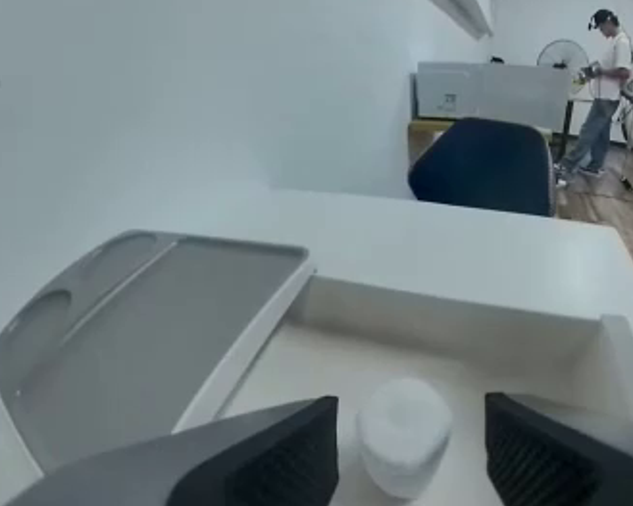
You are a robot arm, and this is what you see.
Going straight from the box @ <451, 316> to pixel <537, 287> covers 14 centimeters.
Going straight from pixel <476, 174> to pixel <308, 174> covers 45 centimeters.
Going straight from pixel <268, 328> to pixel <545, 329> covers 17 centimeters.
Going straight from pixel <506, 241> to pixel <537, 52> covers 448 centimeters.
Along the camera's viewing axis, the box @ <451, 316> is 17 centimeters out.
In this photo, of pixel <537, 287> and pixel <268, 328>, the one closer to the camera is pixel <268, 328>.
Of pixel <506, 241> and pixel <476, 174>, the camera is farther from pixel <476, 174>.
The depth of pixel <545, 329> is 14 centimeters.
